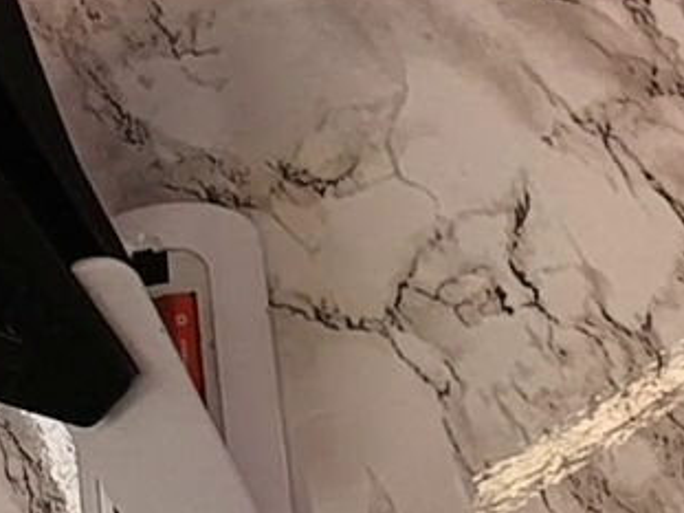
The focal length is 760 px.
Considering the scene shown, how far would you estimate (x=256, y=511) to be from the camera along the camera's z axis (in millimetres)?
141

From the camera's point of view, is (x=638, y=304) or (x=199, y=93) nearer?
(x=638, y=304)

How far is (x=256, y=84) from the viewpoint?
0.191m

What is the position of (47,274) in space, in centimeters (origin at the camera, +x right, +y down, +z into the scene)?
(-4.1, 0.2, 10.1)

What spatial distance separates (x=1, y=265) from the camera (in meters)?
0.096

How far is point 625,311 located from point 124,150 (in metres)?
0.129

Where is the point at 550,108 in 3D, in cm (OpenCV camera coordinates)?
(5.1, -3.6, 17.9)

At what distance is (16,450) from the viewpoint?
6.62 inches

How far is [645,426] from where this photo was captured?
0.153 m

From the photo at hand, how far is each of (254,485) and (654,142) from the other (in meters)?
0.122

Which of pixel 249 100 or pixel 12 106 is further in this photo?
pixel 249 100

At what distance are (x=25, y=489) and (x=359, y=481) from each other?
0.080 meters

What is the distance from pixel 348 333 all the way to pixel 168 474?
0.055 m

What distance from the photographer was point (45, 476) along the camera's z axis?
0.165 metres

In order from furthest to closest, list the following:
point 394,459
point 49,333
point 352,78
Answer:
point 352,78 > point 394,459 > point 49,333

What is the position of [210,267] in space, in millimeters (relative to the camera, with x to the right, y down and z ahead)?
(-28, 2, 157)

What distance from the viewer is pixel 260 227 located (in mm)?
178

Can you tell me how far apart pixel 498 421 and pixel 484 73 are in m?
0.085

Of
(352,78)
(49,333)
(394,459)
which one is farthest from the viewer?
(352,78)

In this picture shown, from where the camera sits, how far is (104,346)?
109mm

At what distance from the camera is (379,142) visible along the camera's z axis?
181 mm

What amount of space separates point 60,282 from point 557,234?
0.111m
